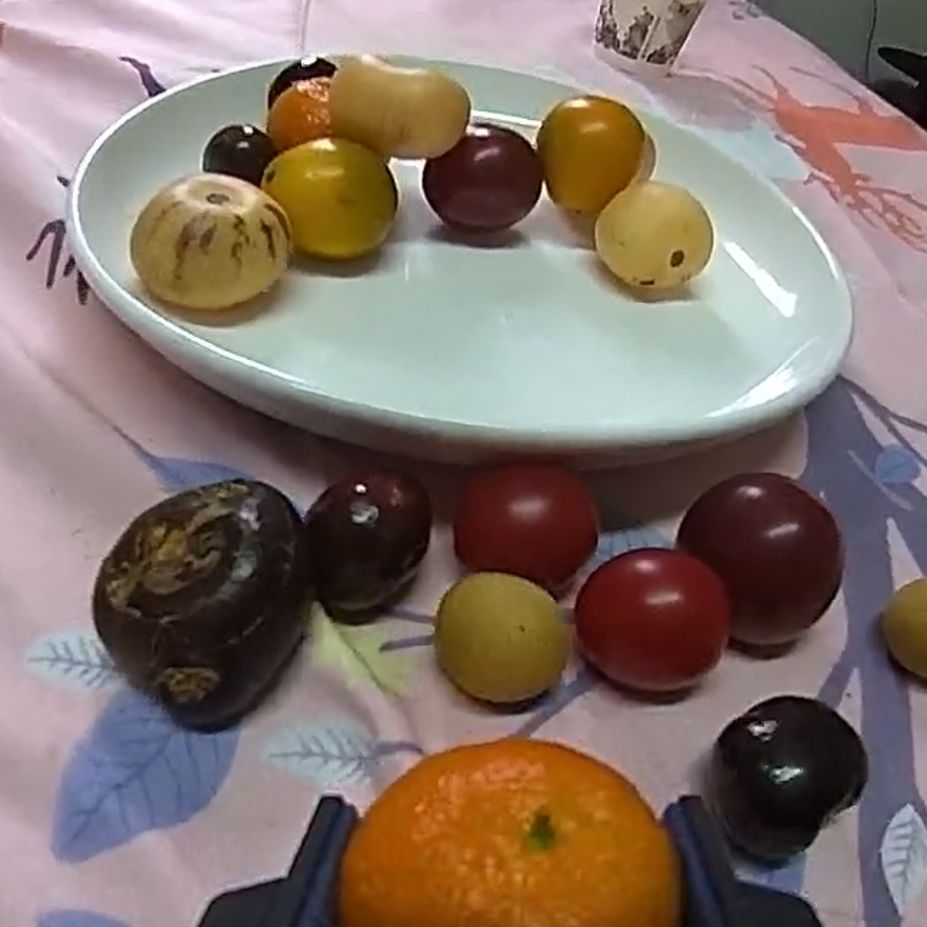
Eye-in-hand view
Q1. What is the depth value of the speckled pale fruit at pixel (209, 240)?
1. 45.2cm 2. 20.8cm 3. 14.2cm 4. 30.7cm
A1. 2

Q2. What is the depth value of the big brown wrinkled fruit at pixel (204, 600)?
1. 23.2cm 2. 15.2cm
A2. 2

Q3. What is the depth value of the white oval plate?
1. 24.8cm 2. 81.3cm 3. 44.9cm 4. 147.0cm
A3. 1

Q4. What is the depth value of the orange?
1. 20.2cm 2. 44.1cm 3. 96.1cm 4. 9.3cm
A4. 4

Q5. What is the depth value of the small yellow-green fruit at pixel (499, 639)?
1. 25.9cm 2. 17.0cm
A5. 2

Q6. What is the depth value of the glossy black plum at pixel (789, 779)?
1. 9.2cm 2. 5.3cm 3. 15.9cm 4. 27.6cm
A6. 3

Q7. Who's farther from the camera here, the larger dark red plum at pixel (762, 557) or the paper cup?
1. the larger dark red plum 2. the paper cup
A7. 2

